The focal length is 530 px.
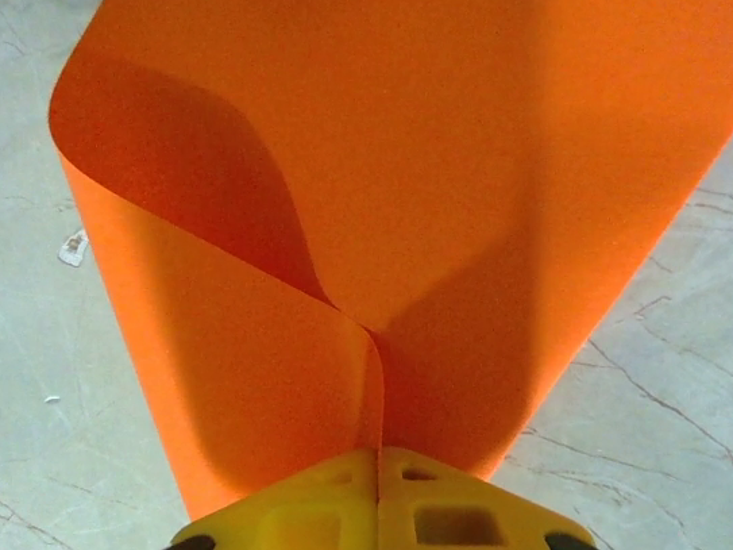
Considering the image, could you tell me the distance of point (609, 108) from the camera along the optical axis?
70 millimetres

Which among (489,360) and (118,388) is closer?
(489,360)

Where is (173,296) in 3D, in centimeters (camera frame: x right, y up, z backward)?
(-3.5, -0.4, -9.7)

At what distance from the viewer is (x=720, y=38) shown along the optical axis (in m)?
0.066

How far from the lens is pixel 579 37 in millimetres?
70

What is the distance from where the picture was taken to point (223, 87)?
0.087 meters

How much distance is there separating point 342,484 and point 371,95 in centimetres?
5.8

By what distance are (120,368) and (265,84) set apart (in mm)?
64

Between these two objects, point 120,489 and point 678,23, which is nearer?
point 678,23

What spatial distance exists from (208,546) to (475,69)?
0.071 metres

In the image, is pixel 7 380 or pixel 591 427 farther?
pixel 7 380

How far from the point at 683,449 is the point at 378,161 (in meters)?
0.064

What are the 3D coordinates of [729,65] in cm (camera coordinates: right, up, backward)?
(4.6, 2.7, -6.6)

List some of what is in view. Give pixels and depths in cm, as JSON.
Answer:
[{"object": "sheet", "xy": [483, 156], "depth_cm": 7.6}]

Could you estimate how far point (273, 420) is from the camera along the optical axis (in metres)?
0.096

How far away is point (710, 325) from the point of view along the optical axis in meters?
0.075

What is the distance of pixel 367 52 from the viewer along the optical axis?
0.256 ft

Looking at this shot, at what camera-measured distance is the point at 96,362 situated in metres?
0.108
